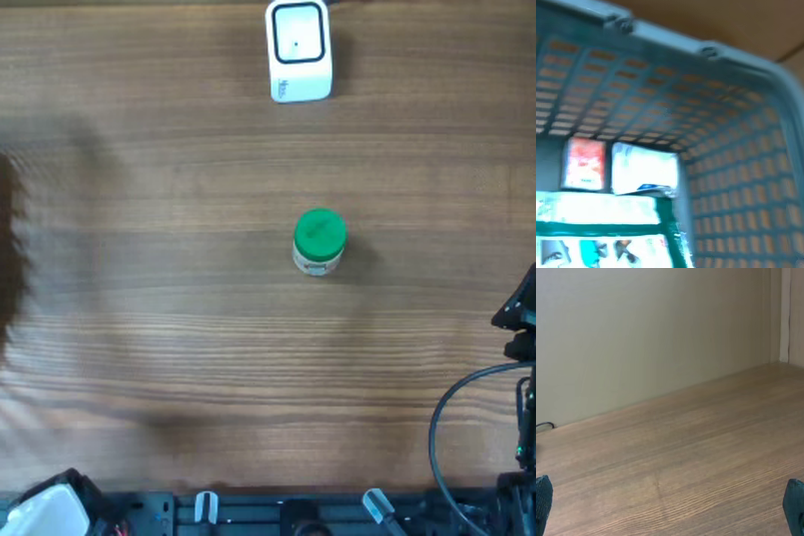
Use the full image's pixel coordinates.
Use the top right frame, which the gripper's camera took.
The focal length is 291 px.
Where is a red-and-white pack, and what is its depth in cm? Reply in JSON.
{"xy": [584, 163], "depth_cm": 42.8}
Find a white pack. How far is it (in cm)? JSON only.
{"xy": [645, 170], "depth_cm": 48.2}
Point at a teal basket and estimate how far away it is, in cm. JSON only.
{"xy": [778, 175], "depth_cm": 39.0}
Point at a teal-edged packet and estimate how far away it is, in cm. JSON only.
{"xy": [572, 230], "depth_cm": 37.9}
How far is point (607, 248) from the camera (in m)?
0.389
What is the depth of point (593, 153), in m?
0.442
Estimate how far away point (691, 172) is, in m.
0.527
